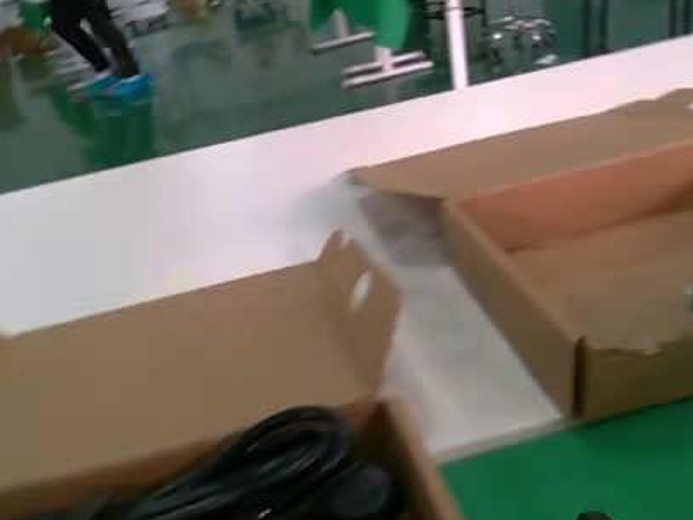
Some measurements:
Point (645, 431) from point (96, 254), distance? Use centimeters. Format: JSON
=> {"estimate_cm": 48.8}
Compared with point (389, 498), is point (544, 257) farther from the camera? Format: JSON
=> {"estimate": true}
Camera-to-point (645, 431) range? Use centimeters. Format: JSON
=> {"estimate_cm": 33.1}
Tell me: point (159, 122) or point (204, 313), which is nearer the camera? Format: JSON
=> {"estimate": "point (204, 313)"}
Give an estimate of the distance between point (159, 122) and point (204, 313). Use centimeters. Format: JSON
=> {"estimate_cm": 360.7}
What's the z-distance of point (0, 40) from the camera? Use centimeters. Format: JSON
=> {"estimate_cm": 595.7}
